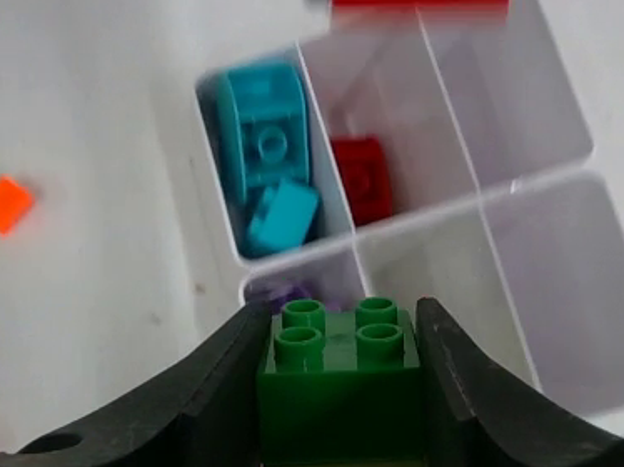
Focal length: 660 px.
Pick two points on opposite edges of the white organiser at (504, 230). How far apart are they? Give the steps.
Actual size ≈ 16.2 cm
Edges: (229, 302), (597, 177)
Size in pixels = sqrt((597 - 229)^2 + (302 - 177)^2) = 389 px
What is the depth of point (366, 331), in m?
0.13
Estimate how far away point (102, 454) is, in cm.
7.0
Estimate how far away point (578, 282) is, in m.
0.29
